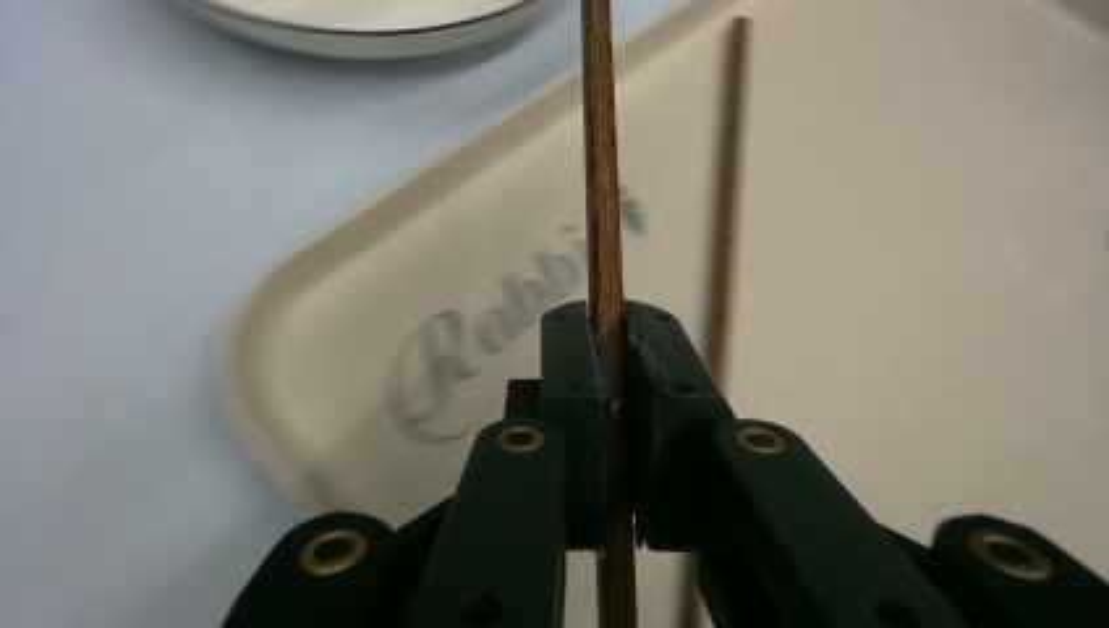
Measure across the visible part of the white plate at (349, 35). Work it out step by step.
Real span ≈ 9.5 cm
Opposite edges: (221, 28), (519, 28)
Span in the image = 519 − 221 = 298 px
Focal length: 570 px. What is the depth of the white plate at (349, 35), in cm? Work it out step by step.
Depth = focal length × real span ÷ span in the image = 570 × 9.5 ÷ 298 = 18.2 cm
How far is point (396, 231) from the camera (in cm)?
17.2
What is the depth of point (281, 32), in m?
0.170
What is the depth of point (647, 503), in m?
0.077
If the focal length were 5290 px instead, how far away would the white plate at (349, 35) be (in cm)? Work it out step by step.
Depth = focal length × real span ÷ span in the image = 5290 × 9.5 ÷ 298 = 168.6 cm
